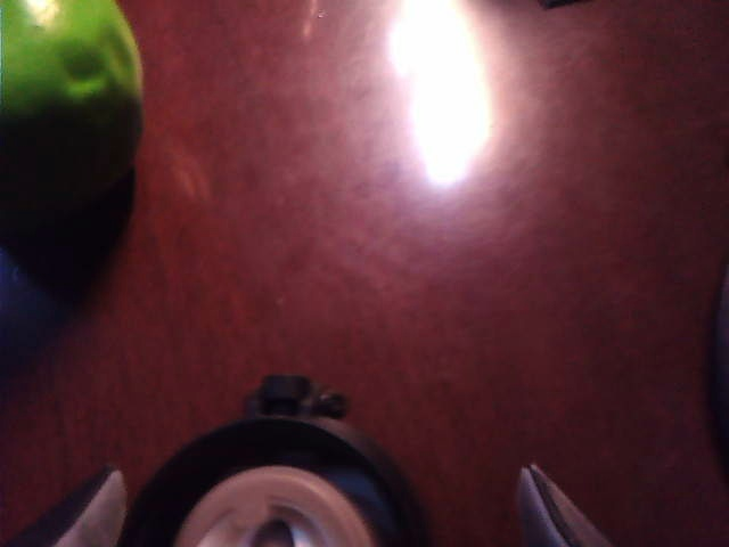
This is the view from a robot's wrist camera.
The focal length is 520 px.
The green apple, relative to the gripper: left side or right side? Left.
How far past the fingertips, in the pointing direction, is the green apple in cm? ~6.6 cm.
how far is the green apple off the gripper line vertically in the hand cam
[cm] 5.9 cm up.
